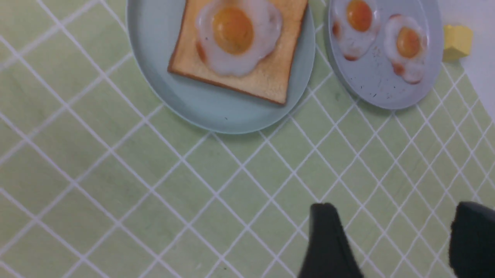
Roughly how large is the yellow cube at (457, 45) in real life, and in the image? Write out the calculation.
Actual span ≈ 4.7 cm
Endpoints: (457, 60), (458, 25)
Span in pixels = √((458 − 457)² + (60 − 25)²) = 35 px
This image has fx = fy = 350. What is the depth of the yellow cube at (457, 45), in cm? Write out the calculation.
Depth = focal length × actual span / span in pixels = 350 × 4.7 / 35 = 47.0 cm
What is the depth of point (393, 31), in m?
0.456
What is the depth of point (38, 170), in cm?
28.7
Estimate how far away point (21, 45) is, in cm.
28.1
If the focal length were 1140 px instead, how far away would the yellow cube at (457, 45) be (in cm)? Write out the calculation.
Depth = focal length × actual span / span in pixels = 1140 × 4.7 / 35 = 153.1 cm
